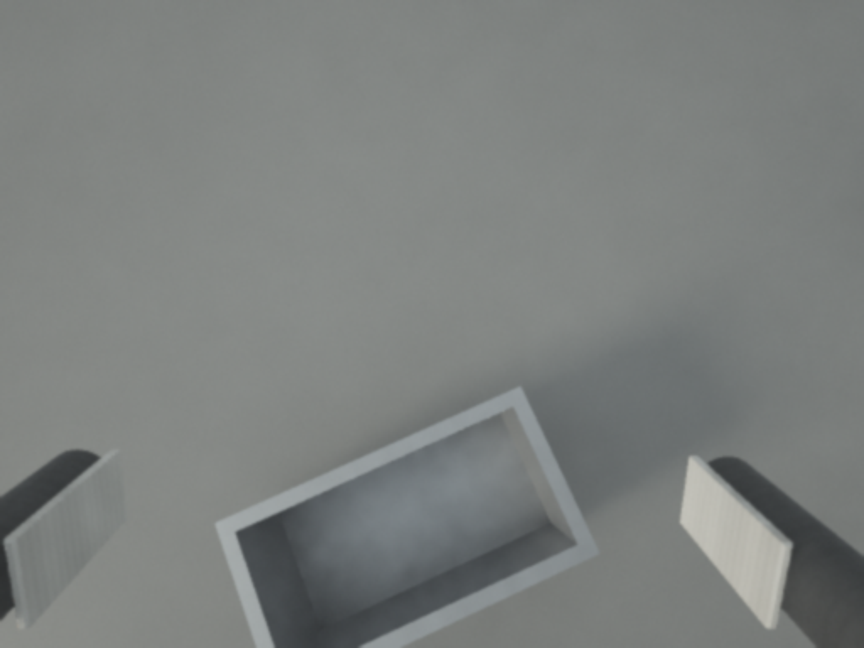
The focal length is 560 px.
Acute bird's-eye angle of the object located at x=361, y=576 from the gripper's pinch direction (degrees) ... 24
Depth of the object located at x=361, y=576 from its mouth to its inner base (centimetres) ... 4.7
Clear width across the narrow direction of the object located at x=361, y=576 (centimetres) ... 4.7
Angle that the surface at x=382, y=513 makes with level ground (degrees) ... 0
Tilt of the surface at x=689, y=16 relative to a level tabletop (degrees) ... 0
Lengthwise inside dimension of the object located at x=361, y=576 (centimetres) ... 9.8
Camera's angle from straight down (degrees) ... 12
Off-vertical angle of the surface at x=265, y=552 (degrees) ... 0
